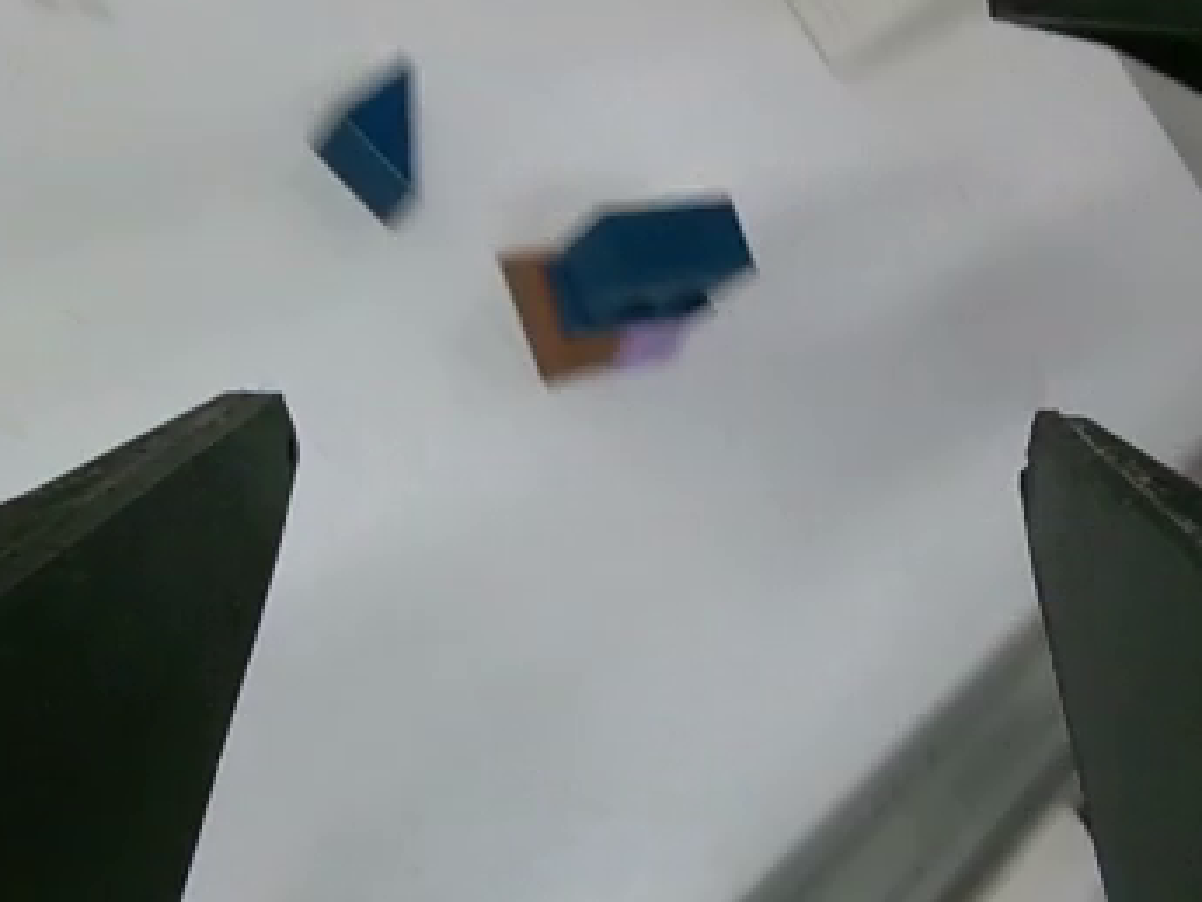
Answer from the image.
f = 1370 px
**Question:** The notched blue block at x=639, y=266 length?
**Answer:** 71 mm

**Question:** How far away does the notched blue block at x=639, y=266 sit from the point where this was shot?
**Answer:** 471 mm

